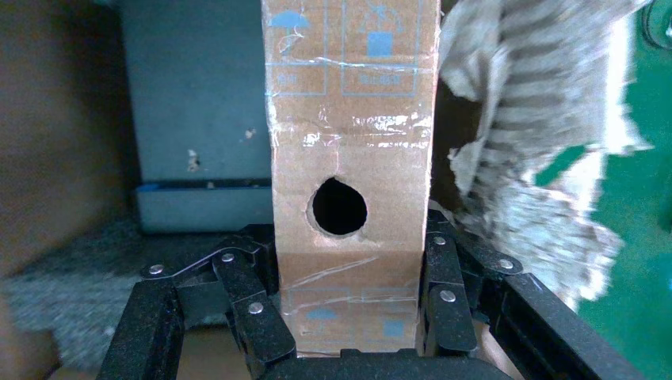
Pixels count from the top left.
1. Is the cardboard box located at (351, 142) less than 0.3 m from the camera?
yes
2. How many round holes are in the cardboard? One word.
One
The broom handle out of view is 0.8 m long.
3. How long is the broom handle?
The broom handle is 0.8 m long.
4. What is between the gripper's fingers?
A brown cardboard piece
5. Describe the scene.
A black gripper holds a narrow piece of brown cardboard with blue printed symbols, clear tape and a dark round hole. Behind it are a dark blue-grey surface, grey foam-like material and brown cardboard on the left. Torn, crumpled packing material lies over a green surface on the right.
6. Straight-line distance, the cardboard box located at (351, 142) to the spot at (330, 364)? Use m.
That's roughly 0.064 m.
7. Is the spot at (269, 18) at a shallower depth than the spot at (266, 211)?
yes
